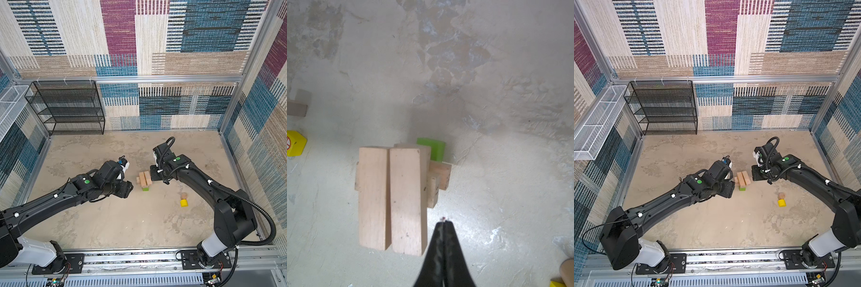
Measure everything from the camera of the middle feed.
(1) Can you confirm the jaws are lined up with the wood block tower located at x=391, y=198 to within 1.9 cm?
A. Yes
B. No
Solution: B.
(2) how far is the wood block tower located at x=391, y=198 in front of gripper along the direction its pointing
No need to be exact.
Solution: 3 cm.
